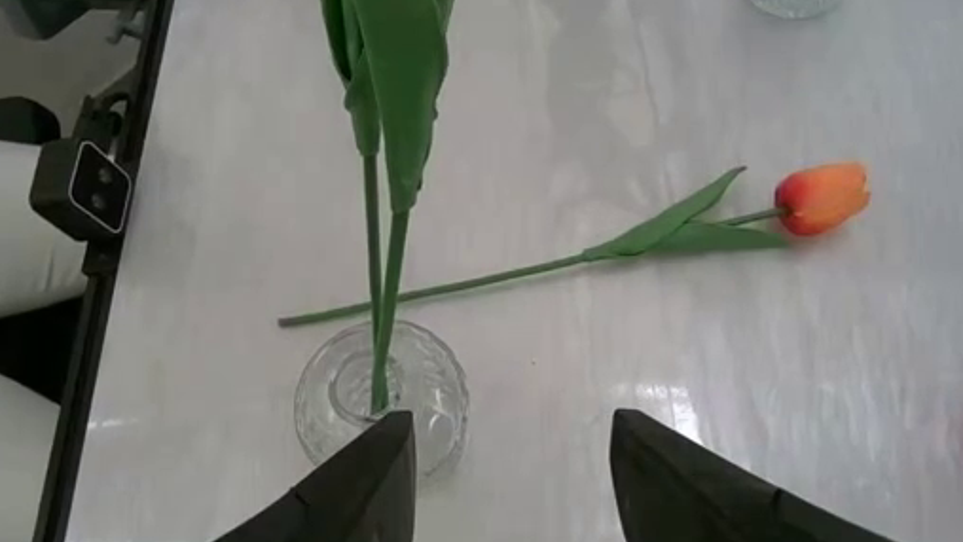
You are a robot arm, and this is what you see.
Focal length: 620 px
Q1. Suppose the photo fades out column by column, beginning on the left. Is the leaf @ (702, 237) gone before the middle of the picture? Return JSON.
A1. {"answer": "no"}

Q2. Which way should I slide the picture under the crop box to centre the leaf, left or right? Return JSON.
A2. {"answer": "left"}

